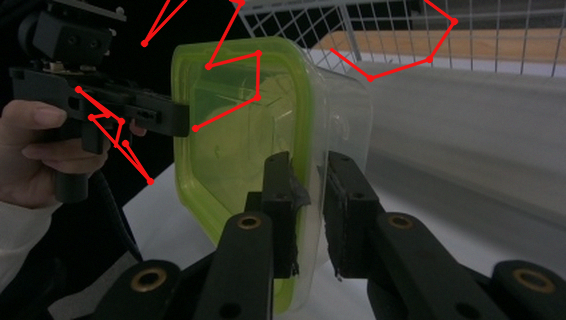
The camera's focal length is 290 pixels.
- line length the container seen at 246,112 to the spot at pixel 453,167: 0.22 metres
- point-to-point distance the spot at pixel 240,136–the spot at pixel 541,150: 0.27 metres
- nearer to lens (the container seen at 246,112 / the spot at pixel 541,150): the container seen at 246,112
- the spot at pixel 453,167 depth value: 0.29 metres
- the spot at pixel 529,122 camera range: 0.28 metres
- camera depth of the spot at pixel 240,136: 0.18 metres
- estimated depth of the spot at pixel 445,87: 0.36 metres
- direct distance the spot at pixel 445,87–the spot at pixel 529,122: 0.10 metres
